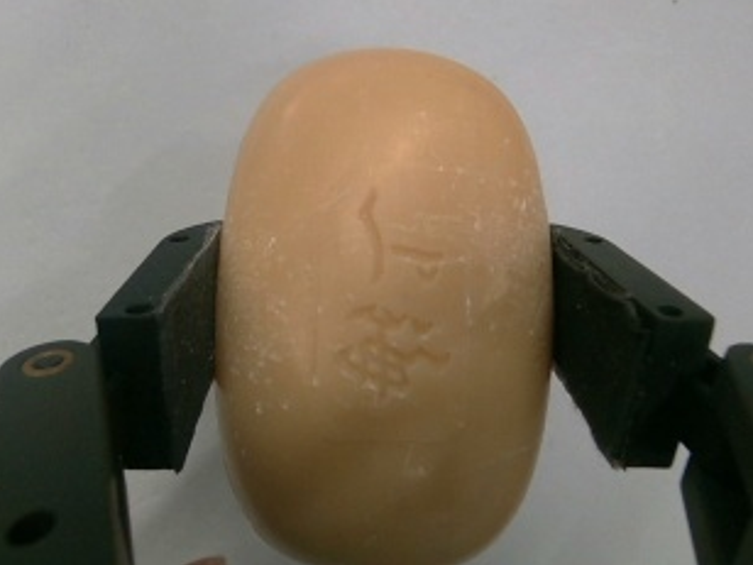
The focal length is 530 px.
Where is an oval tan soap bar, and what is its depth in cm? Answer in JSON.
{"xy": [385, 280], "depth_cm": 8.1}
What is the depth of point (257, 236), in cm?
8.9
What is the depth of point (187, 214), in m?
0.142
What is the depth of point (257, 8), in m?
0.152
